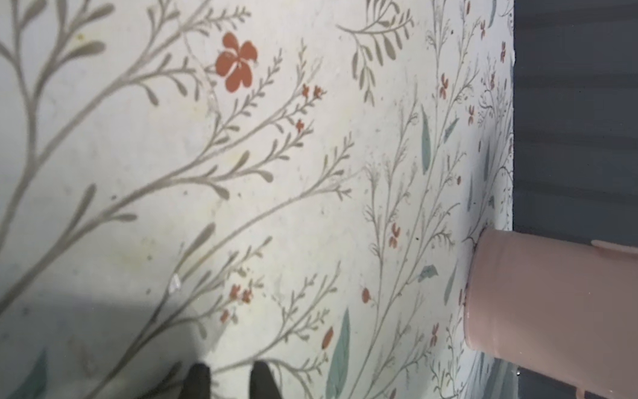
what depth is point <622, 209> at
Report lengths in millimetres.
About 481 millimetres

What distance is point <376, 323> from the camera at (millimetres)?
About 198 millimetres

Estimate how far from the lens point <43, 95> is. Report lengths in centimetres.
About 5.8 centimetres

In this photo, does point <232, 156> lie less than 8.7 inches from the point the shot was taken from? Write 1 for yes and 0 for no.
1

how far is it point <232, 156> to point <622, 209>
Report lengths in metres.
About 0.490 metres

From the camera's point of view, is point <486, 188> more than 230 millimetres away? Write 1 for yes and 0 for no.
1

